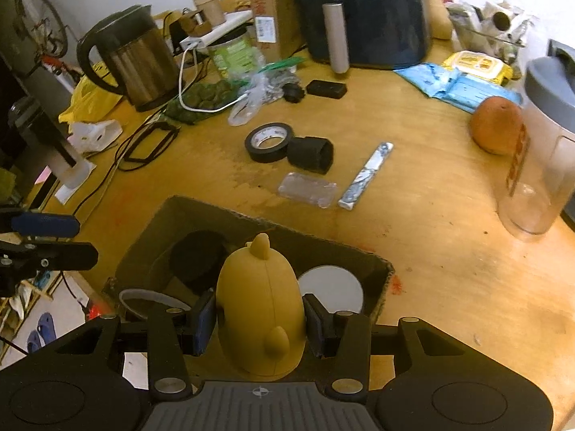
How wide does the black tape roll at (262, 153) measure? Use a full sentence.
Edge to edge, the black tape roll at (262, 153) spans 0.068 meters.
In the actual world, the cardboard box at (275, 13) is how far from the black tape roll at (262, 153)? Use a full sentence.
The distance of the cardboard box at (275, 13) from the black tape roll at (262, 153) is about 0.333 meters.
Along the viewing direction, how far away is the shaker bottle at (42, 135)? Use a full sentence.
The camera sees the shaker bottle at (42, 135) at a depth of 0.461 meters.
